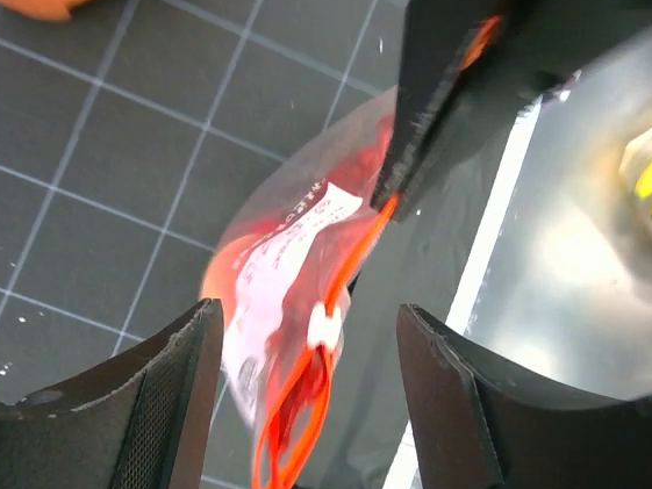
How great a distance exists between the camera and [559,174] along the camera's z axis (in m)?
0.509

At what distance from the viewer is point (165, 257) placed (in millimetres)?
436

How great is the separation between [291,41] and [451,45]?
39.1cm

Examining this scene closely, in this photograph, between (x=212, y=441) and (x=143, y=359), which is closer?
(x=143, y=359)

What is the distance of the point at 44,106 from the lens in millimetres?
424

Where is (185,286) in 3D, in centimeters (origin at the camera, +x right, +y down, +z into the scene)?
(-13.6, 4.0, 43.7)

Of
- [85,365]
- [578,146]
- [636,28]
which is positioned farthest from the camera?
[578,146]

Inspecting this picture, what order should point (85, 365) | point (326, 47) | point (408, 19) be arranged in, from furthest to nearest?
point (326, 47) > point (85, 365) > point (408, 19)

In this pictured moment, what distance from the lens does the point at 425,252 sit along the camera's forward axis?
1.567ft

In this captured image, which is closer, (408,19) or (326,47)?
(408,19)

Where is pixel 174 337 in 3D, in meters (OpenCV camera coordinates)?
(-0.036, 0.022, 0.108)

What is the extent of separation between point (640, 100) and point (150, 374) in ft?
2.057

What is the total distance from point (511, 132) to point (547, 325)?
214mm

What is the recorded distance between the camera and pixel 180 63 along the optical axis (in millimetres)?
448

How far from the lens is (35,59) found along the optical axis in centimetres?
42.5

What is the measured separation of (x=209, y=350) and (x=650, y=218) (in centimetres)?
54.6

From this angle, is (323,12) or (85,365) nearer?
(85,365)

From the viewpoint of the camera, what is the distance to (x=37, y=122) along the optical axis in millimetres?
423

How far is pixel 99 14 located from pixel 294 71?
19.4cm

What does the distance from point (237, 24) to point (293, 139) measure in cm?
12.8

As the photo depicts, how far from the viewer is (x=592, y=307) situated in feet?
1.661

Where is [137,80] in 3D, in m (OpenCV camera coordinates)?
(-0.182, -0.158, 0.440)

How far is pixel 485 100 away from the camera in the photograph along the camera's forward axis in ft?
0.413
